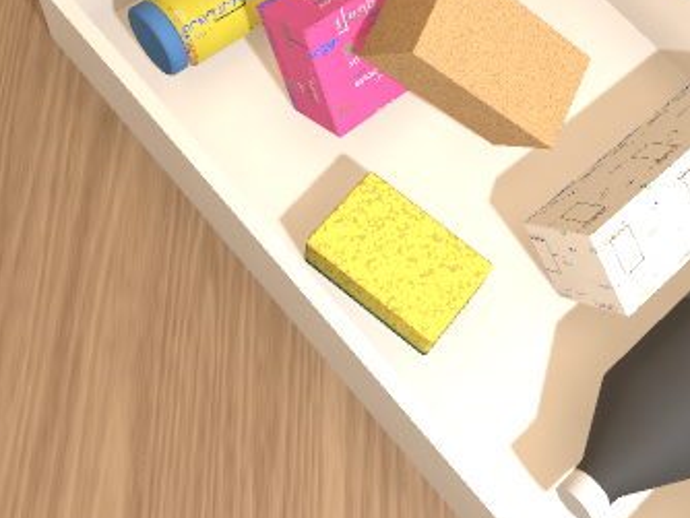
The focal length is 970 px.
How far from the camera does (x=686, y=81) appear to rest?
78.4cm

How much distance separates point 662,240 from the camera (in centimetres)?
64.7

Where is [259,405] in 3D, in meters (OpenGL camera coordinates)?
(-0.056, -0.096, -0.665)

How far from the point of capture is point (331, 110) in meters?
0.686

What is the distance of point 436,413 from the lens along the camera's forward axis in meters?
0.669

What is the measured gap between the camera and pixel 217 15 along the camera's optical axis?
0.705 meters

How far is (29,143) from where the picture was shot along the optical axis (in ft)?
2.358

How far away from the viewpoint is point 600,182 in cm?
67.3

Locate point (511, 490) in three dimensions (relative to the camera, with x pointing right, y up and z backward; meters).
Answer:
(0.111, -0.153, -0.655)

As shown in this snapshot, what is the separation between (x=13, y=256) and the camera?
68.8 cm
